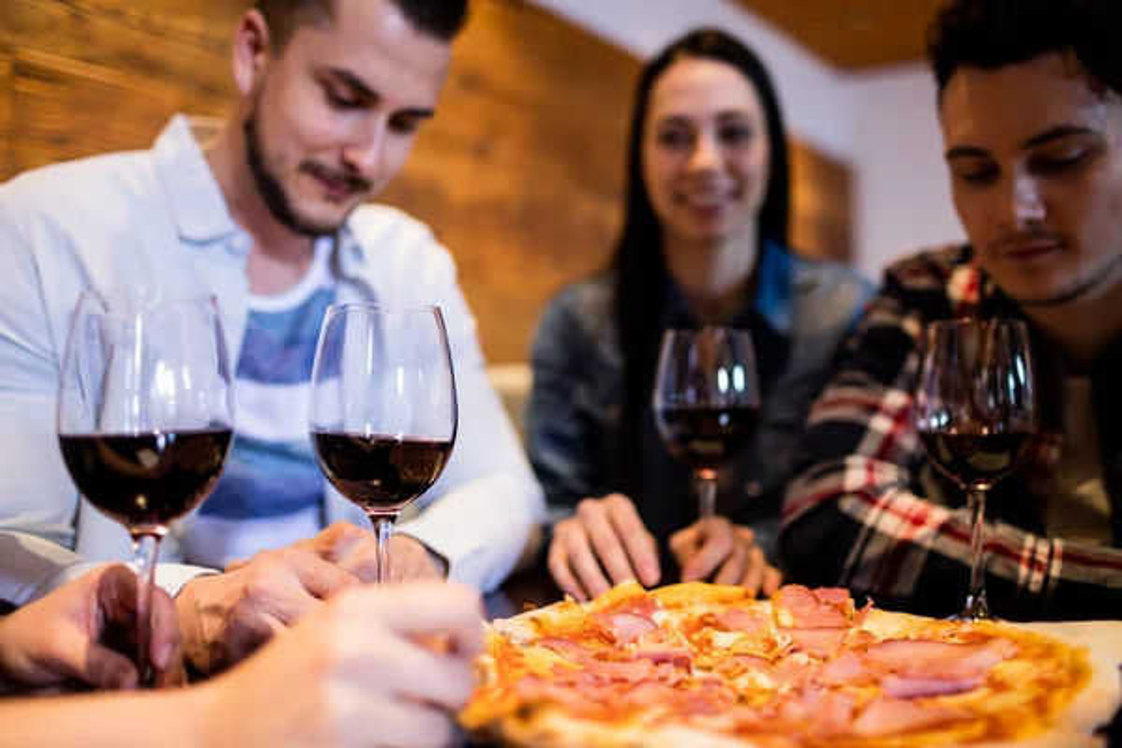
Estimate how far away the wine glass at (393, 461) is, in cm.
80.6
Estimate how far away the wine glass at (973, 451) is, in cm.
98.8
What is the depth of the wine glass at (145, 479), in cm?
69.9
